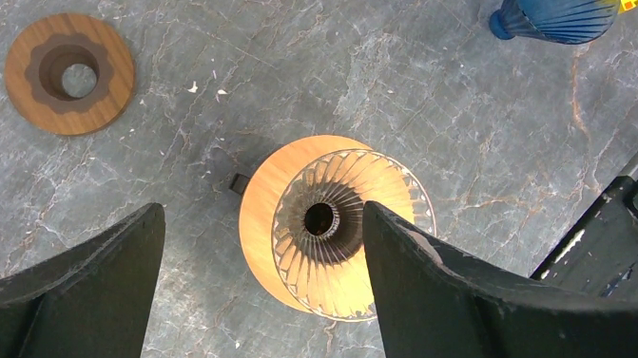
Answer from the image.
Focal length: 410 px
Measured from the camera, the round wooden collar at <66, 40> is 32.9 cm away.
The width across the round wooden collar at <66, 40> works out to 9.9 cm.
